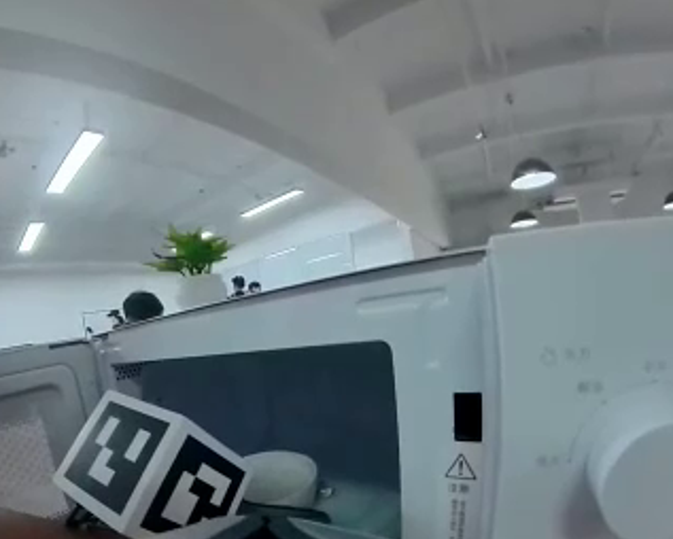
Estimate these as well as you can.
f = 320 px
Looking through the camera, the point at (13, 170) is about 281 cm away.
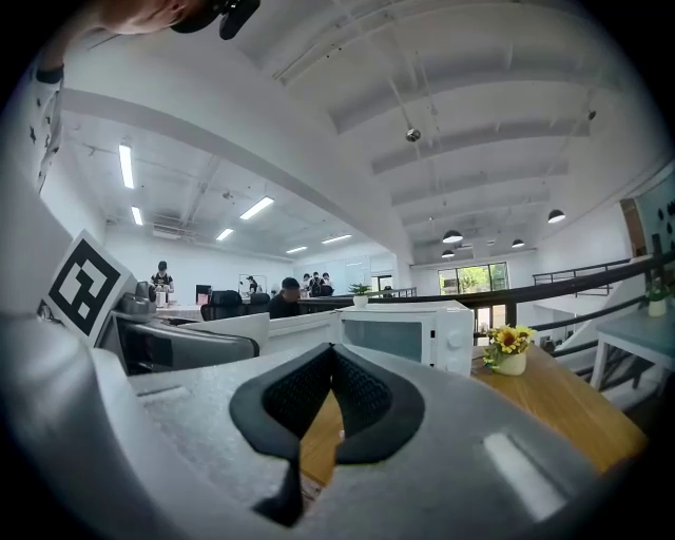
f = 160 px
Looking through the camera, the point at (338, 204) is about 205 cm away.
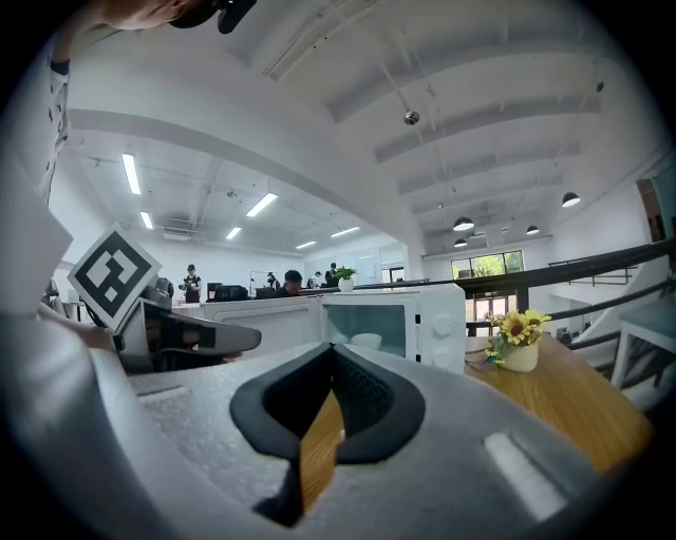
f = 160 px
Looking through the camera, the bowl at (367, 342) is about 49 cm away.
